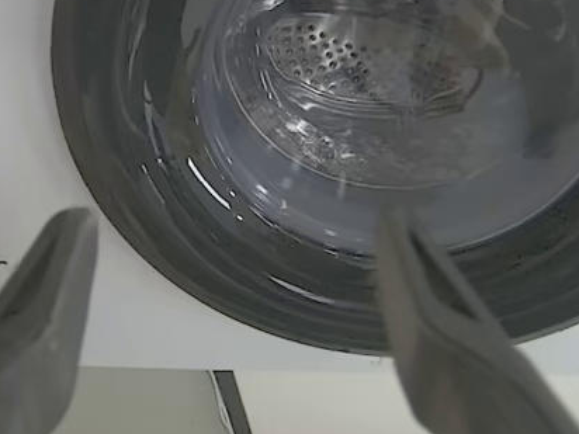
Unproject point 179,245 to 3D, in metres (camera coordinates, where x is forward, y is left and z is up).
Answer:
(0.574, 0.093, -0.023)

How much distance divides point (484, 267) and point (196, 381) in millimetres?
1001

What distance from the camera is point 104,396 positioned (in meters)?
1.046

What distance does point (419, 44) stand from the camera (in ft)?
1.666

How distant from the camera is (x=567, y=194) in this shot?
0.529 meters

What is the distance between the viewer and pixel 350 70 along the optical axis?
0.528m

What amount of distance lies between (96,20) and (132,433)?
2.837 feet

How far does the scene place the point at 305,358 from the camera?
674mm

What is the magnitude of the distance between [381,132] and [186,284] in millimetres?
212

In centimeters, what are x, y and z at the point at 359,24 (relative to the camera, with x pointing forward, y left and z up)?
(50.1, -5.0, 14.2)

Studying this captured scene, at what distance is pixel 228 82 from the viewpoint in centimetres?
51.7

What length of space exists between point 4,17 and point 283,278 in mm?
306

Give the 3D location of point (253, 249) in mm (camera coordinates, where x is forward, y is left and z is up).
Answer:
(582, 32, -27)

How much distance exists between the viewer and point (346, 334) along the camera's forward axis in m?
0.624

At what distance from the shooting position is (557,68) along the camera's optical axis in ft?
1.605

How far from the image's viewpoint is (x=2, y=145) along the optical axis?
559mm

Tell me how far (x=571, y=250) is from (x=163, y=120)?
32.5cm
